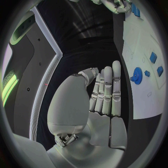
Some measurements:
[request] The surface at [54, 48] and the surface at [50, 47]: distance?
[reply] Around 0.17 m.
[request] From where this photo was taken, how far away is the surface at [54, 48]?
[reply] Around 1.58 m.
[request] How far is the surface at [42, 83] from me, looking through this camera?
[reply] Around 1.24 m.
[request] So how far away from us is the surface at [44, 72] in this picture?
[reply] Around 1.32 m.
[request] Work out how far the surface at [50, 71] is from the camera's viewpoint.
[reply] Around 1.49 m.
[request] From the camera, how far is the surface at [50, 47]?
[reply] Around 1.45 m.
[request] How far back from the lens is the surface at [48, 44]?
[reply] Around 1.35 m.
